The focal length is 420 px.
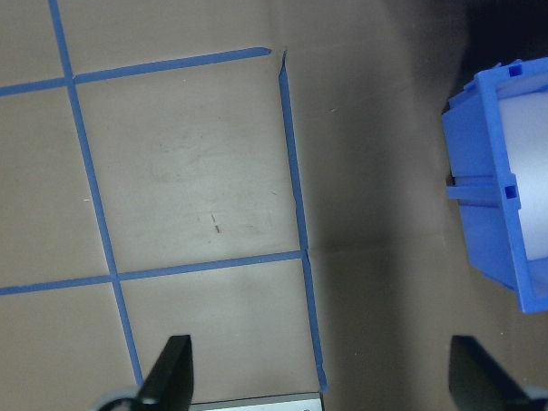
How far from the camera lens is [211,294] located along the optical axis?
527mm

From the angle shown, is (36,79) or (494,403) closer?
(494,403)

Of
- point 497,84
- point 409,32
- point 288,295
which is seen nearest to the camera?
point 497,84

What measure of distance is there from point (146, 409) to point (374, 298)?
1.466ft

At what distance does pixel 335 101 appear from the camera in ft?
1.559

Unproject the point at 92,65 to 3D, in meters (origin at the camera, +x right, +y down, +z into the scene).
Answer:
(-0.205, -0.158, 0.479)

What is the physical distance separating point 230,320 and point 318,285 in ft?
0.394

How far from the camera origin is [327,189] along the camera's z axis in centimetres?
49.5

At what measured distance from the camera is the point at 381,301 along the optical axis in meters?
0.519

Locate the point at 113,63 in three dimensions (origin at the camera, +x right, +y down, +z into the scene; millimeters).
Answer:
(-181, -161, 478)

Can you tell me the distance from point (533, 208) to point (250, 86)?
0.348 meters

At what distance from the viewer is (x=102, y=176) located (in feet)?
1.653

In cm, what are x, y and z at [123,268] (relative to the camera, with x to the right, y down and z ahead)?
(-18.7, 7.8, 52.5)

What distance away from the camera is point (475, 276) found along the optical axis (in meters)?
0.507

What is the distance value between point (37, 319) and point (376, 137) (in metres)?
0.485

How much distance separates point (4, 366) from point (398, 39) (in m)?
0.644

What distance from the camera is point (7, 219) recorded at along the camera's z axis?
51.9 cm

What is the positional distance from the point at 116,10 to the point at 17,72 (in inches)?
5.36

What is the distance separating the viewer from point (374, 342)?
530 millimetres

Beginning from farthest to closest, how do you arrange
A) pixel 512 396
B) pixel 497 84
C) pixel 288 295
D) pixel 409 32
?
1. pixel 288 295
2. pixel 409 32
3. pixel 497 84
4. pixel 512 396

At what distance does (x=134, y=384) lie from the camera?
0.557 meters

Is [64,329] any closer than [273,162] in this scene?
No

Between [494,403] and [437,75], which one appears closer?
[494,403]
